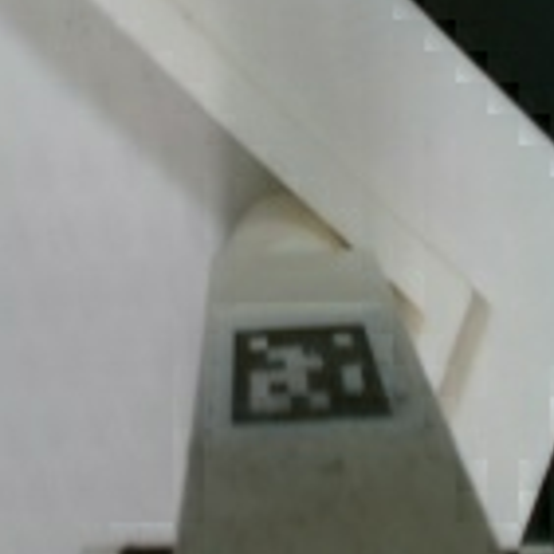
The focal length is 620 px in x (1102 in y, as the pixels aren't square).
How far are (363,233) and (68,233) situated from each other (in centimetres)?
6.8

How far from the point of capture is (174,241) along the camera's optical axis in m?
0.142

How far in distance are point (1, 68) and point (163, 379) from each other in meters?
0.053

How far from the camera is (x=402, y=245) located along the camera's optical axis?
11.8 cm

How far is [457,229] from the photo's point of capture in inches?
4.64

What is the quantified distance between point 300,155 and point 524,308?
0.153ft

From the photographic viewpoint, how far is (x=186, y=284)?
14.4 centimetres

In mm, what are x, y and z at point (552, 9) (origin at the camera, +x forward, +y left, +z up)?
(140, -62, 34)

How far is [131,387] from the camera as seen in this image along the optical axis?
5.79 inches

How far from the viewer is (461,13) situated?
14.0 cm

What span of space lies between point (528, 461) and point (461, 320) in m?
0.022

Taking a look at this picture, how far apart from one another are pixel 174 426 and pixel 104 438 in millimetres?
17

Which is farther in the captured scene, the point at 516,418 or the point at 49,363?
the point at 49,363

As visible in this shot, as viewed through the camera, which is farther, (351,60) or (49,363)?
(49,363)

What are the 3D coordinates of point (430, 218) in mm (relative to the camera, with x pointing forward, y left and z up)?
(117, -29, 6)

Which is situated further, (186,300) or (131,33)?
(186,300)

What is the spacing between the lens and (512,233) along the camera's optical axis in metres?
0.119

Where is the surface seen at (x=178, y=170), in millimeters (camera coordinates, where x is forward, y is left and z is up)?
(140, 22, 14)

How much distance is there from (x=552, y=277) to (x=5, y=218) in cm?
11.6

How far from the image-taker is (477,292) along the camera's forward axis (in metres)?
0.120

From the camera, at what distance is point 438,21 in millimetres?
140
